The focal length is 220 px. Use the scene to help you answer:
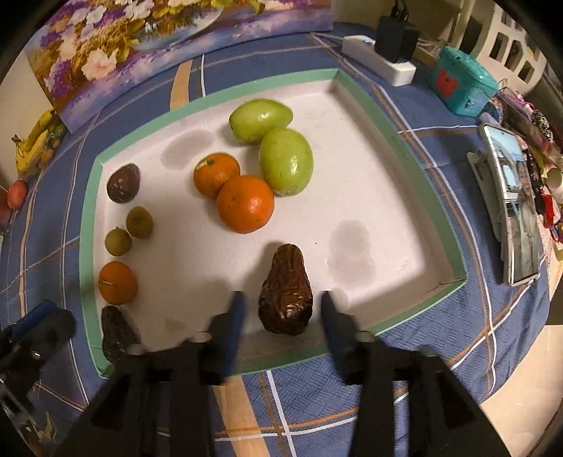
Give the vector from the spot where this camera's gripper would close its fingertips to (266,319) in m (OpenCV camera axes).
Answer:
(-0.009, 0.006, -0.016)

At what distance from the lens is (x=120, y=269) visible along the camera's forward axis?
0.135 m

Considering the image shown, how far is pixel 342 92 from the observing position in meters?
0.183

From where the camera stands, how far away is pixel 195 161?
0.591ft

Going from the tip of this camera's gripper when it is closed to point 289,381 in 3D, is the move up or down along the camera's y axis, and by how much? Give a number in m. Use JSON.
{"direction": "down", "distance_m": 0.060}

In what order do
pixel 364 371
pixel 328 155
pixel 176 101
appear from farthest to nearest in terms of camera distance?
pixel 176 101 → pixel 328 155 → pixel 364 371

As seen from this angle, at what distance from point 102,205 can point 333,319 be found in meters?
0.248

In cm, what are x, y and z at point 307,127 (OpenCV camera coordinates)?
(2.5, -10.6, 18.1)

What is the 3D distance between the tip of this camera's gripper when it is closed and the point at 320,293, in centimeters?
2.8

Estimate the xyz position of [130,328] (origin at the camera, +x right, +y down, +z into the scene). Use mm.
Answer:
(-124, 72, 136)

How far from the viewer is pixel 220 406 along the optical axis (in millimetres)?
123

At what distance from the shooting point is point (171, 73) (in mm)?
247

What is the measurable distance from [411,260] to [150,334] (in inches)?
8.38

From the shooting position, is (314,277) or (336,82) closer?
(314,277)

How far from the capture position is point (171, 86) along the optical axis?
227 mm

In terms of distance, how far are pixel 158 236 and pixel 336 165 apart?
161mm

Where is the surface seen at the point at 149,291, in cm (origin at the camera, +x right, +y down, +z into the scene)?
(-10.8, 4.1, 15.0)

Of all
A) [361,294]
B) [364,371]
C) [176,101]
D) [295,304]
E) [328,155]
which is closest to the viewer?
[364,371]

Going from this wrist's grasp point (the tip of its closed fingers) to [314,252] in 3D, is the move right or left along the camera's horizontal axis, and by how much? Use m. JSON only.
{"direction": "right", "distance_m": 0.022}

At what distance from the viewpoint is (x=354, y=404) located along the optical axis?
115 millimetres

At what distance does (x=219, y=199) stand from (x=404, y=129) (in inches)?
7.69

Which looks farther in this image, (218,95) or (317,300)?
(218,95)

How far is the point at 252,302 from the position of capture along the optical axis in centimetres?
14.2

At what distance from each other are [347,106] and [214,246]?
0.617 feet

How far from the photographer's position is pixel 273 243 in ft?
0.500

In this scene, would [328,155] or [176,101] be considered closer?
[328,155]

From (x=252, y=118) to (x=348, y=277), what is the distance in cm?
14.0
